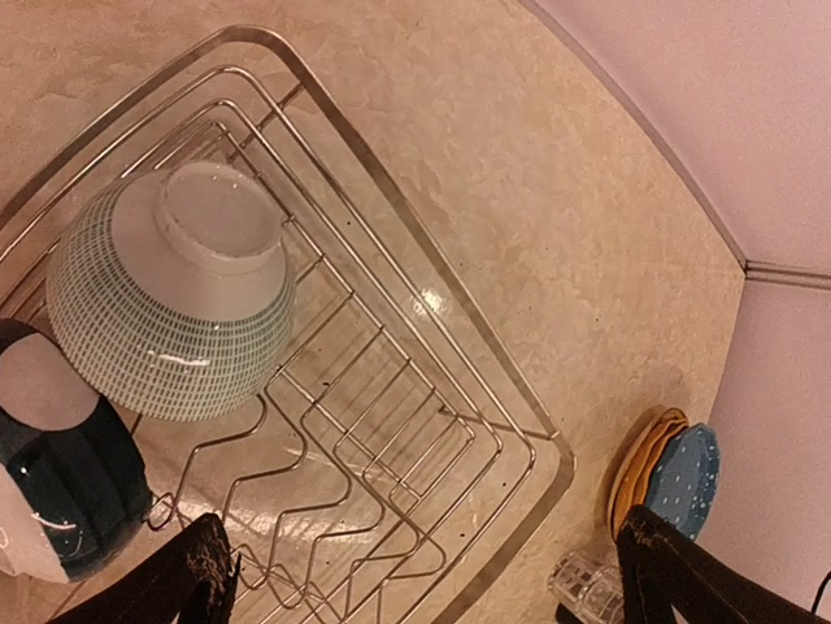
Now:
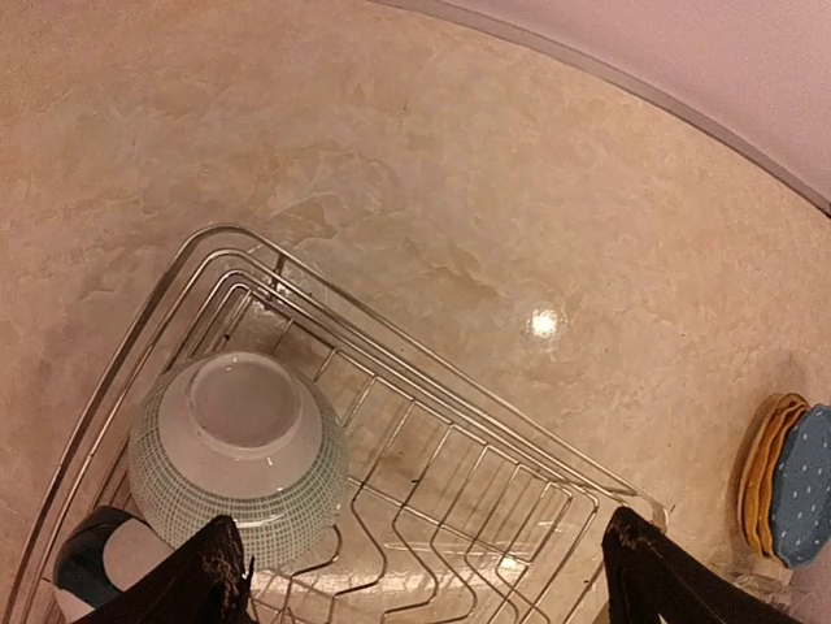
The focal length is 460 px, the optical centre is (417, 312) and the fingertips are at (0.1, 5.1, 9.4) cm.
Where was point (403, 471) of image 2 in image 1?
[317, 370]
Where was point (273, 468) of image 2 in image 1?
[234, 291]
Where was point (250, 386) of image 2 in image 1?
[231, 199]
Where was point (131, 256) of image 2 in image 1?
[106, 69]
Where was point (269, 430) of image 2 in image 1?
[244, 245]
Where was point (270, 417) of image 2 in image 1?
[247, 233]
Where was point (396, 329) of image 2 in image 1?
[357, 215]
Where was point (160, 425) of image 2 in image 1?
[115, 216]
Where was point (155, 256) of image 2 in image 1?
[130, 75]
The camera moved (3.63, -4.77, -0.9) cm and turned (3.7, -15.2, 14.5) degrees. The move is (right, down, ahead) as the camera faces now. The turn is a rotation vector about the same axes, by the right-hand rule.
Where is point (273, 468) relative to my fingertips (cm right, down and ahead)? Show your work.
Match in image 1: (234, 291)
Lens distortion: too large to triangulate
Estimated depth ≈ 16.7 cm
Right of the camera ≈ -5.6 cm
Down from the camera ≈ 6.1 cm
Offset = (right, down, depth) - fingertips = (-5.6, 6.1, 16.7) - (0.1, 5.1, 9.4) = (-5.7, 1.0, 7.3) cm
Between the fingers? no
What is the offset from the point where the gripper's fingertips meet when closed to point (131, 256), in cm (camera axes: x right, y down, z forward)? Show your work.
Match in image 1: (106, 69)
Lens distortion: too large to triangulate
Estimated depth ≈ 25.4 cm
Right of the camera ≈ -18.3 cm
Down from the camera ≈ -3.6 cm
Offset = (right, down, depth) - fingertips = (-18.3, -3.6, 25.4) - (0.1, 5.1, 9.4) = (-18.4, -8.7, 16.0) cm
Between the fingers? no
